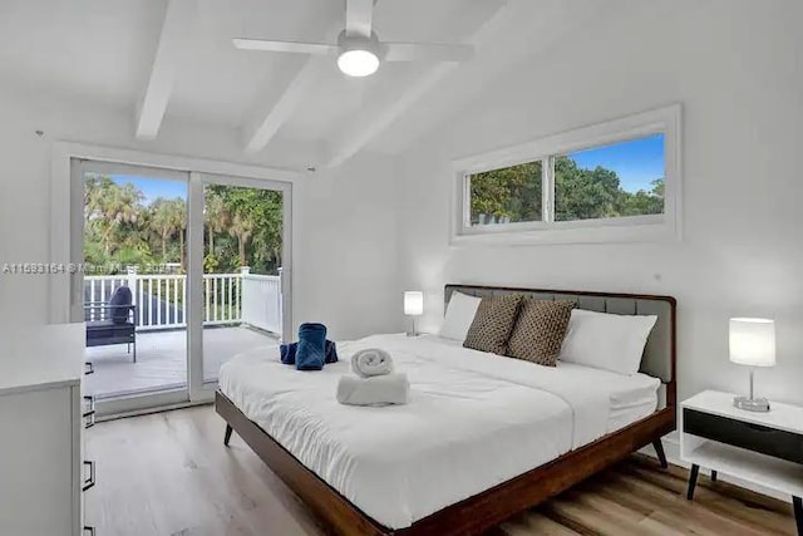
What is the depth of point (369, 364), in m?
2.480
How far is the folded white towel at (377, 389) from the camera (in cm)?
224.6
